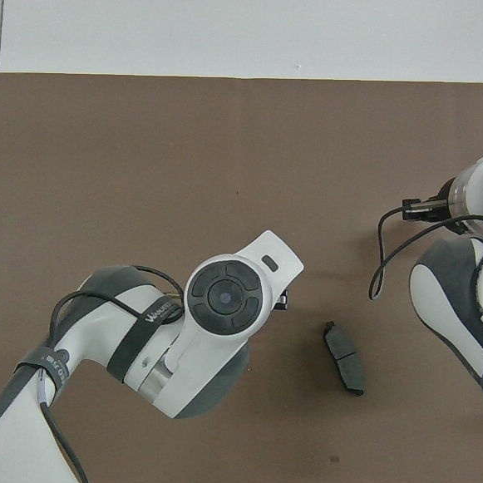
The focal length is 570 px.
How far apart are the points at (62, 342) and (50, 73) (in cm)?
59.7
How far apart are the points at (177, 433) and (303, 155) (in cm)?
48.0
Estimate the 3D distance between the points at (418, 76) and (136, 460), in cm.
76.0
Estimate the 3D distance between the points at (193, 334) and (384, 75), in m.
0.638
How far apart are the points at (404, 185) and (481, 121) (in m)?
0.171
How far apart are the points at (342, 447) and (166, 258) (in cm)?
39.3
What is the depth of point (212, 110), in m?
0.925
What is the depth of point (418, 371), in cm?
86.5
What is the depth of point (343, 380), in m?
0.859
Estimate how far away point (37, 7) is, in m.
0.948
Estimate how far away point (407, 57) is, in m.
0.940
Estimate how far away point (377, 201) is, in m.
0.899
